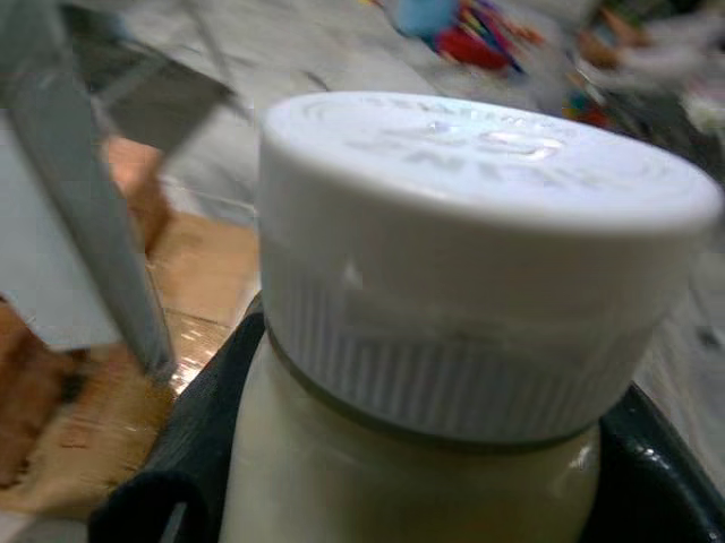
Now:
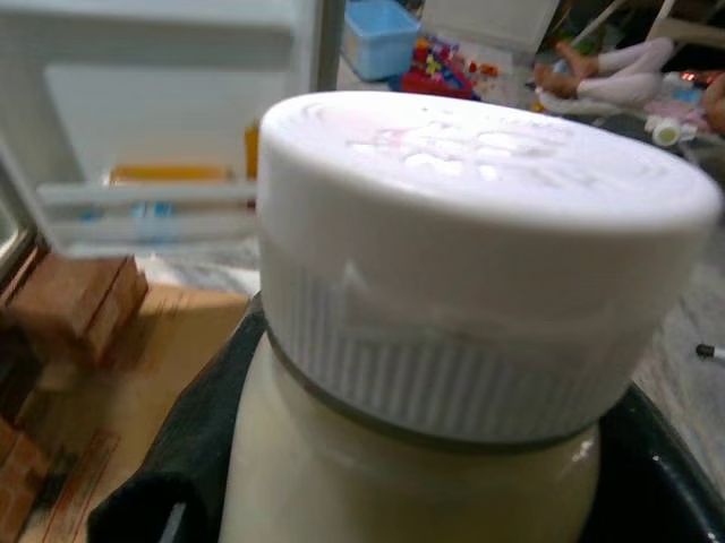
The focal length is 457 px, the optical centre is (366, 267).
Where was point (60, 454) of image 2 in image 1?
[82, 358]
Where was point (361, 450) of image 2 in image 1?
moved
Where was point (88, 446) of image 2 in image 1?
[109, 354]
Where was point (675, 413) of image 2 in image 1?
[668, 392]
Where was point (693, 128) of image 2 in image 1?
out of view
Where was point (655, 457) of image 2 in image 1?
on the gripper
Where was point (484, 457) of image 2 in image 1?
on the gripper
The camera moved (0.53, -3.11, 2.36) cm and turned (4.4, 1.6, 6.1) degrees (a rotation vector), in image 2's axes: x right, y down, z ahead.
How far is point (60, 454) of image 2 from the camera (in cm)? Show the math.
Match in image 1: (82, 358)
Lens distortion: small
Without the rotation = (82, 358) rotated by (-4.4, -1.6, -6.1) degrees = (71, 429)
Disparity in y = 429 - 454 = -25 px
Pixels from centre = 429 - 267 = 162 px
Depth = (focal length * move down - pixels from centre * move ahead) / disparity = (457 * (-3.11) - 162 * 2.36) / (-25) = (-1421.27 - 382.32) / (-25) = -1803.59 / (-25) = 72.1 cm
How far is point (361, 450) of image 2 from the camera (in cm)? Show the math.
Match in image 1: it moved, so can't triangulate
Estimated depth: about 6.1 cm
